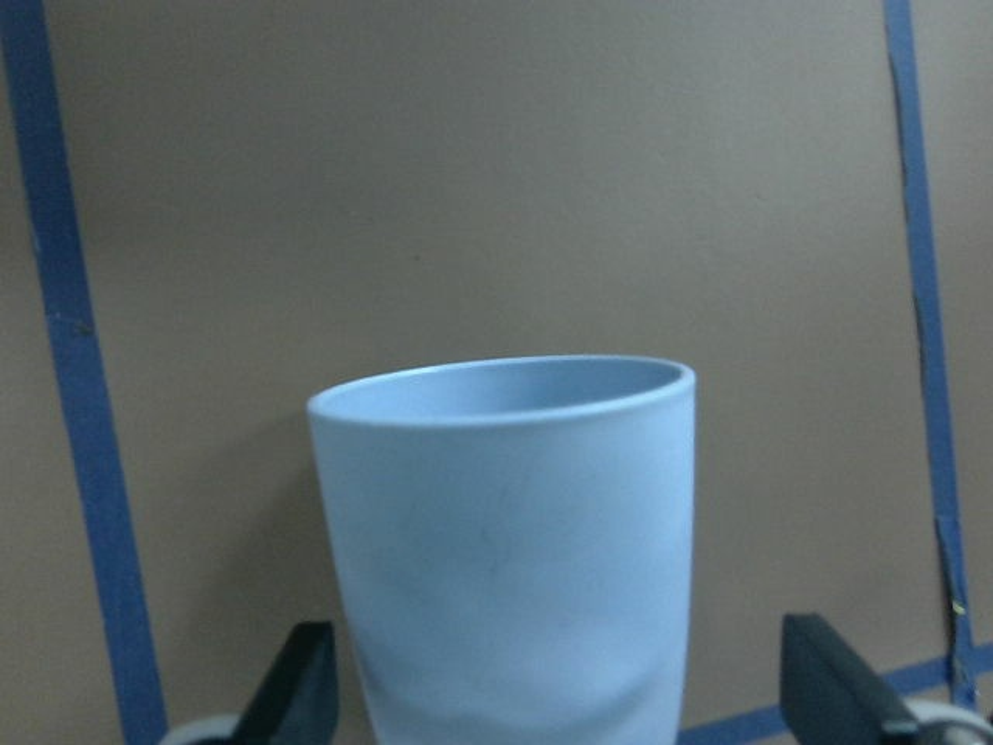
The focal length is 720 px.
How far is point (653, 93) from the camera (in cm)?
20.4
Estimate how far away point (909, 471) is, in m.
0.23
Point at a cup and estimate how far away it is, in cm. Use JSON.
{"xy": [508, 497], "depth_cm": 12.4}
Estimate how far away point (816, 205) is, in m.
0.22
